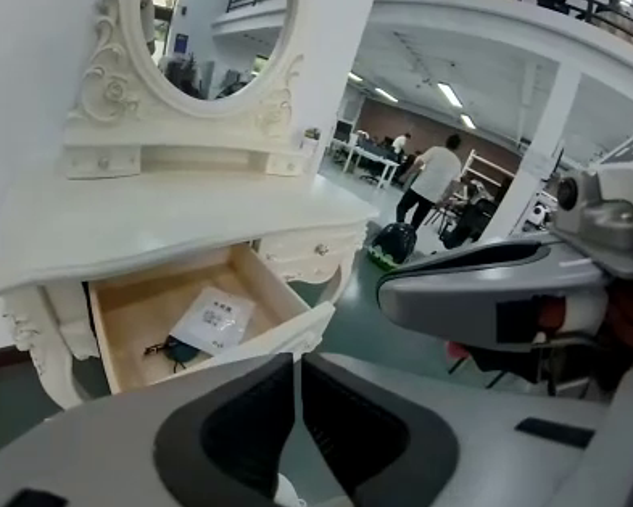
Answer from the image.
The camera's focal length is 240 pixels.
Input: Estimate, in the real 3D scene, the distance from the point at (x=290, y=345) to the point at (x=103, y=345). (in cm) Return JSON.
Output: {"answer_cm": 24.6}
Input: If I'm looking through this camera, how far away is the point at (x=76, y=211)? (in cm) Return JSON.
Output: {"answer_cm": 29.7}
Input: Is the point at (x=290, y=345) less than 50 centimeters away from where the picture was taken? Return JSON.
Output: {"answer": true}
